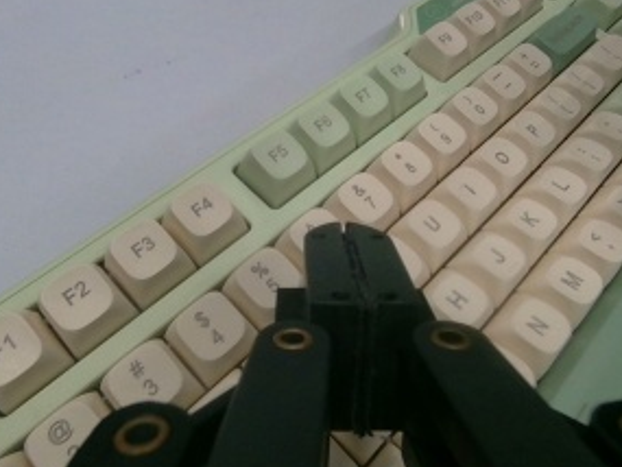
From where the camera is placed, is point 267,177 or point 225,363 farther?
point 267,177

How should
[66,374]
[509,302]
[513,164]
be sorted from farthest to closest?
[513,164] > [509,302] > [66,374]

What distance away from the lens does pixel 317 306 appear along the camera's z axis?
0.07 m

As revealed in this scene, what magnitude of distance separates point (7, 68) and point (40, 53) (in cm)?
1.6

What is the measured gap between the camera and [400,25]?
19.9cm

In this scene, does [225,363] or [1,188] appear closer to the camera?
[225,363]

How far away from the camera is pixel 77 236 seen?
0.17 meters

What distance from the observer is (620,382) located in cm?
12.0

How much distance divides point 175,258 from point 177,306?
0.49 inches

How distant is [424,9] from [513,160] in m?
0.09

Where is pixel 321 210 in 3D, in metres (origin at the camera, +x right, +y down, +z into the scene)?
(0.003, -0.006, 0.133)

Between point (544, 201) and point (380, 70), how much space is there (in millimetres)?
68

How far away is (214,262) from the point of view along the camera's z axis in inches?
5.09

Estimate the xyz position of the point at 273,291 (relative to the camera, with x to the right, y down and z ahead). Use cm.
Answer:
(-1.0, 1.5, 12.1)

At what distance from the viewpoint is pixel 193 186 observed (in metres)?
0.13

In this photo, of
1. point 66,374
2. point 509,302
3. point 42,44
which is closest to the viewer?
point 66,374

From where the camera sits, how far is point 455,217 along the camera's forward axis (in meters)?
0.14

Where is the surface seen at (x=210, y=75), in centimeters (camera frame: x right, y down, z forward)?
(-4.6, -7.3, 21.7)

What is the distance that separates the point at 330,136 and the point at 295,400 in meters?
0.10

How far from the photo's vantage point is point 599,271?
13.6 cm

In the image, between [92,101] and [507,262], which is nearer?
[507,262]

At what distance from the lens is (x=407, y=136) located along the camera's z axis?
0.528 ft

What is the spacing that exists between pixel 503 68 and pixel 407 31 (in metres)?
0.04
